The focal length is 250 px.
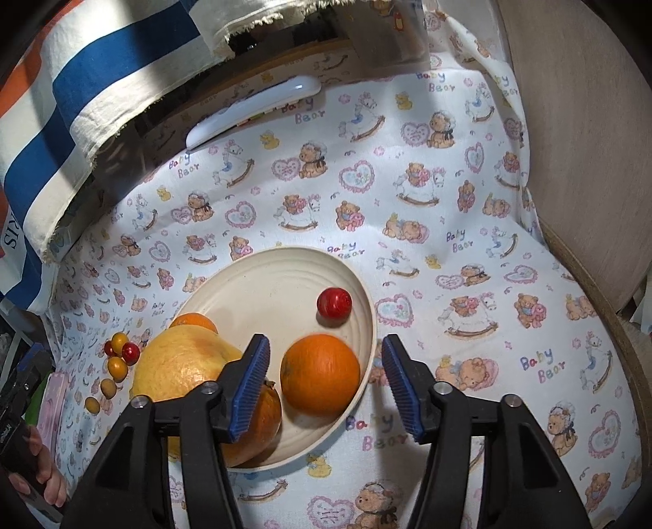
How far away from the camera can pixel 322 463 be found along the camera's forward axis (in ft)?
0.39

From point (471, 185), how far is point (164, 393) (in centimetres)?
29.0

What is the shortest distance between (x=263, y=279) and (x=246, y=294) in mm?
22

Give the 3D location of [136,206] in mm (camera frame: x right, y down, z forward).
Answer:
(-223, -81, 224)

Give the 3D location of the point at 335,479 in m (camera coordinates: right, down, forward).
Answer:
(0.006, 0.121, 0.110)

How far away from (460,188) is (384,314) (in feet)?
0.49

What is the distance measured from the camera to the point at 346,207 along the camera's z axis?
25.5 cm

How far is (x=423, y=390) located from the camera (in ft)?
0.24

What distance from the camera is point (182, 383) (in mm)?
87

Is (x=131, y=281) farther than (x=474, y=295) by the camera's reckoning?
Yes

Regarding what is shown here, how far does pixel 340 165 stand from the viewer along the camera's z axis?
0.753ft

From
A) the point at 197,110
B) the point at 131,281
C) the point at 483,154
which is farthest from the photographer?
the point at 131,281

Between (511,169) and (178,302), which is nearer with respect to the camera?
(511,169)

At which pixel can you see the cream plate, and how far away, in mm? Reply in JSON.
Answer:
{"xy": [281, 281], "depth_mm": 231}

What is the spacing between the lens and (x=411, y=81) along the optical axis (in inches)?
6.68

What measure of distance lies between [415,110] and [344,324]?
202mm

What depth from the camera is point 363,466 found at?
11.2 cm

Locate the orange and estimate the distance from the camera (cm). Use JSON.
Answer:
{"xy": [320, 374], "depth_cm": 11.8}

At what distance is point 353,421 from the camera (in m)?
0.14
